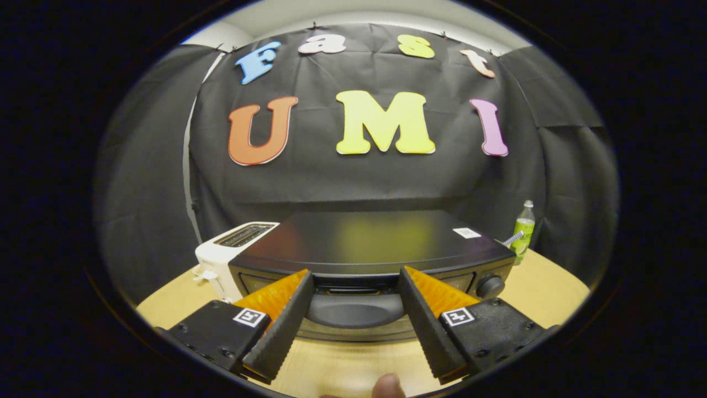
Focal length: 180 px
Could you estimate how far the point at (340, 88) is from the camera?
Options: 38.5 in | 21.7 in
21.7 in
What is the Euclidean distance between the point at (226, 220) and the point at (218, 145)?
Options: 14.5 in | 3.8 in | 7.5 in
14.5 in
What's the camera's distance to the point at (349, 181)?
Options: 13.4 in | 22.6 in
22.6 in
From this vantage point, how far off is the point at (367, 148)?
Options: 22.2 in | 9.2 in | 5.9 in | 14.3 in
22.2 in
